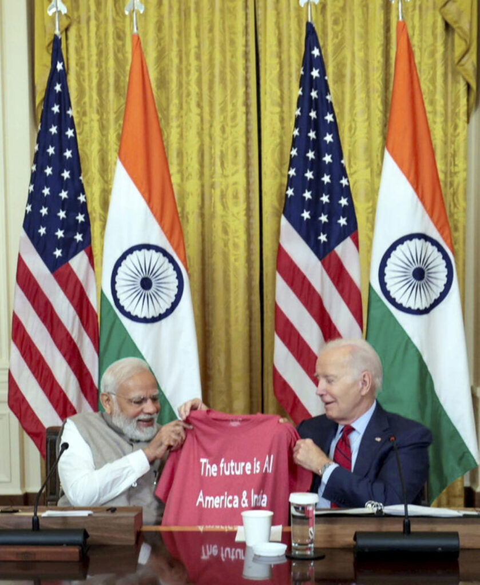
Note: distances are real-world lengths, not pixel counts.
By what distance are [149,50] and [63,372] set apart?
2058 mm

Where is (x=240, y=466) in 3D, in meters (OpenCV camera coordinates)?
(0.00, 0.61, 3.06)

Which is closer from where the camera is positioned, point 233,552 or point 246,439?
point 233,552

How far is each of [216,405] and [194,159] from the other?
1.51 metres

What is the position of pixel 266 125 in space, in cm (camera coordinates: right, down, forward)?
(16, -102, 529)

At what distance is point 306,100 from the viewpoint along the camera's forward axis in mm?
4496

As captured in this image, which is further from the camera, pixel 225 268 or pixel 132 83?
pixel 225 268

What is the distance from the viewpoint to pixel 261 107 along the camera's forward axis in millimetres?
5332

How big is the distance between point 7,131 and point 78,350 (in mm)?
1564

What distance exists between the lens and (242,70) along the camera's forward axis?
528 cm

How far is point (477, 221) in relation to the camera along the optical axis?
210 inches

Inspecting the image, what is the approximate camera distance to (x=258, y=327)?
5344mm

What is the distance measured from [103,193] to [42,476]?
5.87 feet

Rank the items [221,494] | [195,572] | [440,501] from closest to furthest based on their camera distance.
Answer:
[195,572]
[221,494]
[440,501]

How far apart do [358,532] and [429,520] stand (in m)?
0.23

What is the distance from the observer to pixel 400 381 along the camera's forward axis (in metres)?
4.20

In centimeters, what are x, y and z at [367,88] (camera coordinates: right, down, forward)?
(77, -125, 529)

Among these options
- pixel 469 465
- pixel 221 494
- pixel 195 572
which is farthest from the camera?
pixel 469 465

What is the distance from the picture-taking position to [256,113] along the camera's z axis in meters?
5.32

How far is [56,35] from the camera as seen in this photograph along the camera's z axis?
4602 millimetres

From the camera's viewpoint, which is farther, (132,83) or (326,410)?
(132,83)

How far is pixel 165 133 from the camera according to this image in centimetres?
535

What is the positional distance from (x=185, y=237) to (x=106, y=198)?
555 millimetres
